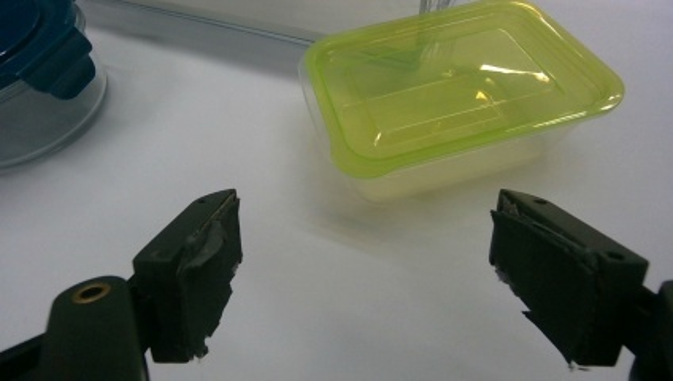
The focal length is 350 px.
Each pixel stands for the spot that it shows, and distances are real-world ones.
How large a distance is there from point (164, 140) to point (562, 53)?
0.856ft

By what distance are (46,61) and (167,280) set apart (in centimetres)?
22.6

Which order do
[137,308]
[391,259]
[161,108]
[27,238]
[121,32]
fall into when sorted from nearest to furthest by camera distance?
[137,308], [391,259], [27,238], [161,108], [121,32]

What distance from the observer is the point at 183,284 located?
66mm

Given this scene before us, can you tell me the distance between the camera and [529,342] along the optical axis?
160 mm

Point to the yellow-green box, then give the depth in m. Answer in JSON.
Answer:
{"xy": [453, 102], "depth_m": 0.235}

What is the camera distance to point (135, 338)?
2.08 inches

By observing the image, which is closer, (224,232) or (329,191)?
(224,232)

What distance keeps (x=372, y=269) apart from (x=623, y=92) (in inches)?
5.88

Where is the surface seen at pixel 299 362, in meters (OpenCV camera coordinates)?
(-0.017, 0.082, 0.163)

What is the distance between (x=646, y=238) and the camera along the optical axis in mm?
183

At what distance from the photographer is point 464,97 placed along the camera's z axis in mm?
238

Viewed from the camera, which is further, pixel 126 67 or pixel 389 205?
pixel 126 67

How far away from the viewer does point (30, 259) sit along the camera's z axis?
0.205m

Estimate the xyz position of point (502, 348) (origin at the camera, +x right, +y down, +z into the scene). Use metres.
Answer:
(0.077, 0.074, 0.159)

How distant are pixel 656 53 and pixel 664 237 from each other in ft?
0.520

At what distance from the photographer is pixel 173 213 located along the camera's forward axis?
0.705 feet

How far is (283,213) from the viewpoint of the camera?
0.685 feet
